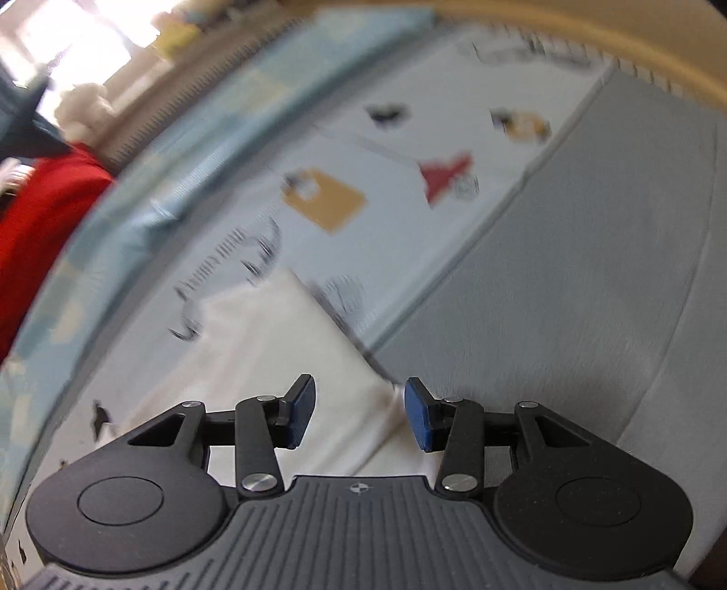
| camera-to-point (545, 223) distance | 27 centimeters |
| straight-line distance point (258, 175) to point (507, 100) | 37 centimeters |
| distance camera to point (565, 158) | 29 centimeters |
| more remote of point (507, 100) and point (638, 243) | point (507, 100) |
